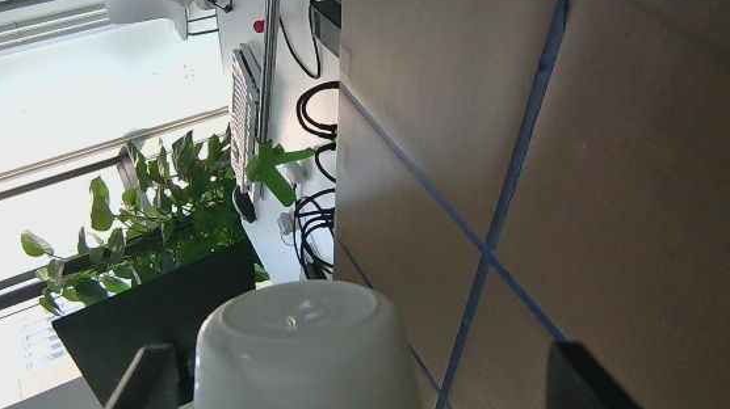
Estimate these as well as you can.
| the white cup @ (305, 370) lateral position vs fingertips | 0.5 inches to the left |
